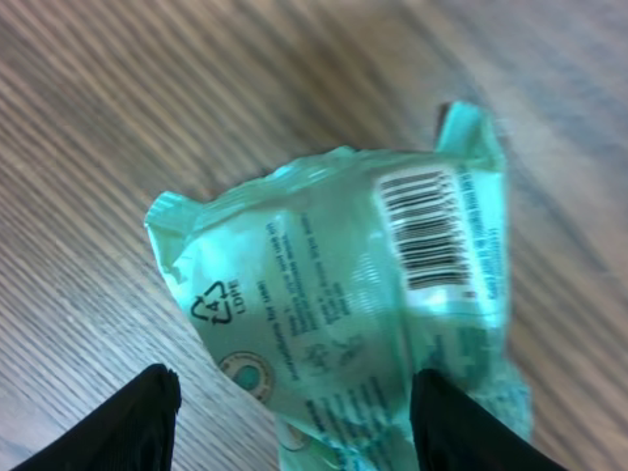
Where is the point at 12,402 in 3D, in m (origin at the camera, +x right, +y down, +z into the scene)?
(-0.098, 0.054, 0.134)

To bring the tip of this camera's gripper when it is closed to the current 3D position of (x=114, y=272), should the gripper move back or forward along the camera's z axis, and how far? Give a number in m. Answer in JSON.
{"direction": "forward", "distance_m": 0.025}

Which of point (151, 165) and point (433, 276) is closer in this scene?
point (433, 276)

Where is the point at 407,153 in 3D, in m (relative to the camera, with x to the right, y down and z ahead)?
(0.022, -0.019, 0.101)

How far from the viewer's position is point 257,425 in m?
0.127

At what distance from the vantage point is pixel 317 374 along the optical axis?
94 mm

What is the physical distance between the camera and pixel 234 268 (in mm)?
93

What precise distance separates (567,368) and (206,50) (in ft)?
0.409

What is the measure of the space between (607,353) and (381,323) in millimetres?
66

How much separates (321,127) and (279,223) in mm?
29

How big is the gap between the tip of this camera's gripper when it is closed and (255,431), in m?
0.043

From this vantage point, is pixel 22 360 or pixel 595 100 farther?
pixel 22 360

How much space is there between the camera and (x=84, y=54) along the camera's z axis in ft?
0.353

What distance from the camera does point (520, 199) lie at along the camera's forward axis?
4.14 inches

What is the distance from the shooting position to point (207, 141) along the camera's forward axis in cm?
10.9

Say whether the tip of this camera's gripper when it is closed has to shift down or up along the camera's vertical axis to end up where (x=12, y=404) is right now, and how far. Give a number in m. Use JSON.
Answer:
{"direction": "down", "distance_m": 0.021}

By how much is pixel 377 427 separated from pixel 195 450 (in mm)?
66

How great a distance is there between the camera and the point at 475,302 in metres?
0.091

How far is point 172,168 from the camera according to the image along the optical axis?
0.112 metres

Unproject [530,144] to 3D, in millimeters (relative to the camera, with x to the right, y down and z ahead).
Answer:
(52, -22, 102)

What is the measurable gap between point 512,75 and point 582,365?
0.077 meters

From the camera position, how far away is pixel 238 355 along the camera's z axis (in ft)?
0.305

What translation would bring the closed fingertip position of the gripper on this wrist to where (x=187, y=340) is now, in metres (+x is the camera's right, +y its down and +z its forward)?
(-0.034, -0.004, 0.028)
